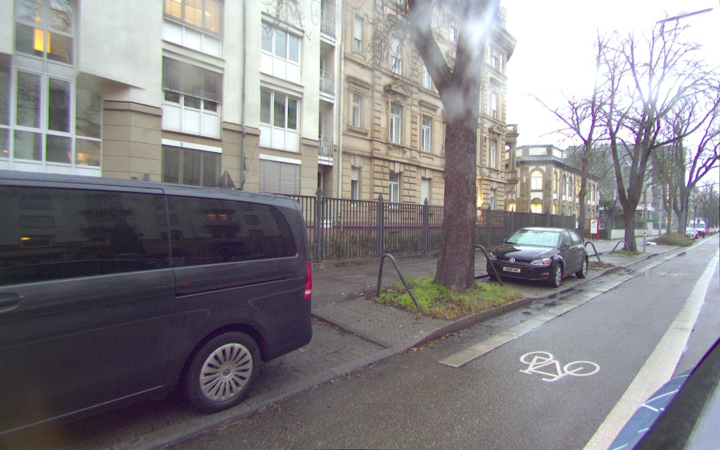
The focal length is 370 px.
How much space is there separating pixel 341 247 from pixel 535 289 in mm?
5254

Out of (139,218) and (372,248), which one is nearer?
(139,218)

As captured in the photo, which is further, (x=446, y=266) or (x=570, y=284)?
(x=570, y=284)

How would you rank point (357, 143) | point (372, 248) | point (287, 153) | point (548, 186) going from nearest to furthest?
point (372, 248) < point (287, 153) < point (357, 143) < point (548, 186)

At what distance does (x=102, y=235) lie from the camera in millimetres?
2492

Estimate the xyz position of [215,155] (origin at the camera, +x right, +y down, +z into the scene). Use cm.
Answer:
(-534, -243, 1427)

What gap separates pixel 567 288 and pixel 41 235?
10.2 metres

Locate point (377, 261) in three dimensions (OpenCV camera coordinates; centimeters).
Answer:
(70, 124, 1169)

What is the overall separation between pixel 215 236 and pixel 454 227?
5.03 m

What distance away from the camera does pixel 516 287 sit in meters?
8.81

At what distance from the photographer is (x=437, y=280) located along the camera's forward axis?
738cm

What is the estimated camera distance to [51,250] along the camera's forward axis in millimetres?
2326

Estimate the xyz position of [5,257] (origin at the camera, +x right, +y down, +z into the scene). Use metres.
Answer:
(-2.00, 0.20, 2.13)

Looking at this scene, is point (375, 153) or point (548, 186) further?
point (548, 186)

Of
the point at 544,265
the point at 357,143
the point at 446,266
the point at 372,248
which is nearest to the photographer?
the point at 446,266

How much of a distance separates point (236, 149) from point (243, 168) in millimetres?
743

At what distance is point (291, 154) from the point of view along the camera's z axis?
16555mm

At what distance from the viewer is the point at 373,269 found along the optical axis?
34.0 ft

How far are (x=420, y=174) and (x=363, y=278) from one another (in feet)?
50.8

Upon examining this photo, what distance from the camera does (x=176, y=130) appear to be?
13.3 meters

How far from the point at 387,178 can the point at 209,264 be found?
1835cm

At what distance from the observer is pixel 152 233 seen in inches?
108

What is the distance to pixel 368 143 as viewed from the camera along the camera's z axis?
20.0 m
